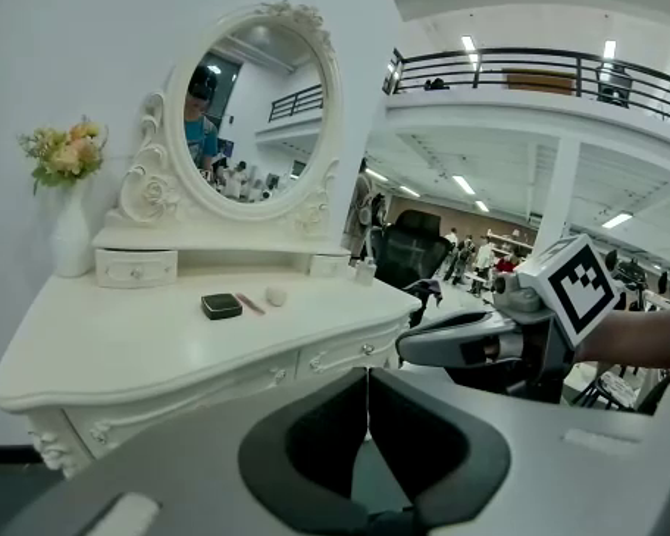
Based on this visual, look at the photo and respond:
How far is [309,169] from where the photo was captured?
0.748 m

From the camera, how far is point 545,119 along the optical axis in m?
1.391

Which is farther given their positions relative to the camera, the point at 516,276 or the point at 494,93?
the point at 494,93

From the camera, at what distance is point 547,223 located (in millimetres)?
1540

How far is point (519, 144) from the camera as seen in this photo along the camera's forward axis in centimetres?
197.8

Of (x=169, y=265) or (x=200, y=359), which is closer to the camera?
(x=200, y=359)

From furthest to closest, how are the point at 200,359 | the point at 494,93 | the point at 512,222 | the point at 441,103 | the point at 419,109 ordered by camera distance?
the point at 512,222, the point at 419,109, the point at 441,103, the point at 494,93, the point at 200,359

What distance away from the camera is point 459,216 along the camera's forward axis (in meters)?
4.482

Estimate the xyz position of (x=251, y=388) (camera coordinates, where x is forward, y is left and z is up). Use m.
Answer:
(0.367, 0.153, -0.215)

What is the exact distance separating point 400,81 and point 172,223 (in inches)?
151.04

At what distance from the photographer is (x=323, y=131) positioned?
2.380ft

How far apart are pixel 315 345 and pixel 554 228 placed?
7.776ft

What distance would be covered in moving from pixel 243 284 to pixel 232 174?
0.331 m

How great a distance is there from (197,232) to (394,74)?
3.809 meters

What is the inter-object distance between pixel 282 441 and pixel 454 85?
3732 mm

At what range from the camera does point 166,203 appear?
0.493 metres

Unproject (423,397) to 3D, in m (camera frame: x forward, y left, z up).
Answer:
(0.072, -0.032, -0.049)

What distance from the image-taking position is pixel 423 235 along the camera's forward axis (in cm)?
143.0

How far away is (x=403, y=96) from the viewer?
8.439 ft

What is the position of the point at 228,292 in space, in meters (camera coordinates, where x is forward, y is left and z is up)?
(0.494, 0.245, -0.057)

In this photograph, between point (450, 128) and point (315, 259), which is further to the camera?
point (450, 128)

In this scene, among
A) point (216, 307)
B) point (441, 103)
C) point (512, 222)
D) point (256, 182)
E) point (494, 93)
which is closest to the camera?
point (216, 307)

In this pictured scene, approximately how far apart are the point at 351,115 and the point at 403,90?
3.116m
